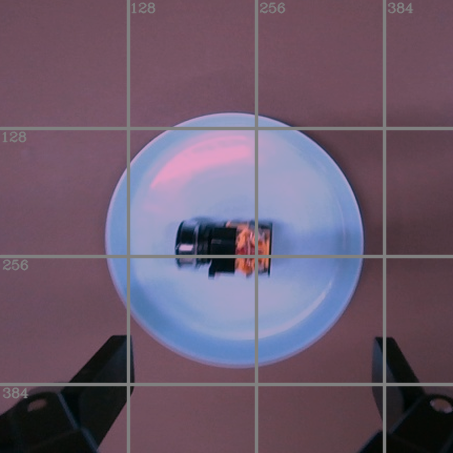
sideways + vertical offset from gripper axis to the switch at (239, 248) 0.7 inches to the left, then 0.9 inches up.
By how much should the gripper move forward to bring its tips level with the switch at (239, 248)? 4.8 inches.
